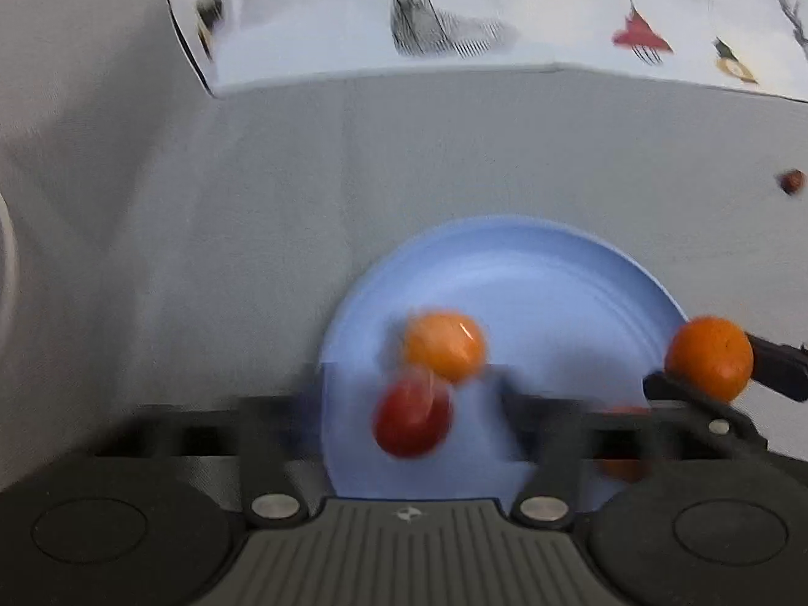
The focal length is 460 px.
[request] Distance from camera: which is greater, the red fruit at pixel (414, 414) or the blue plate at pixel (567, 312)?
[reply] blue plate
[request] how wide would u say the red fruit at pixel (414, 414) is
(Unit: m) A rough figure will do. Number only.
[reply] 0.03
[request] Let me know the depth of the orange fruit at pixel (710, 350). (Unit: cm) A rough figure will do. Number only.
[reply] 14
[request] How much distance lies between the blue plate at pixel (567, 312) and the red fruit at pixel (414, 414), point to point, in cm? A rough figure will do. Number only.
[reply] 11
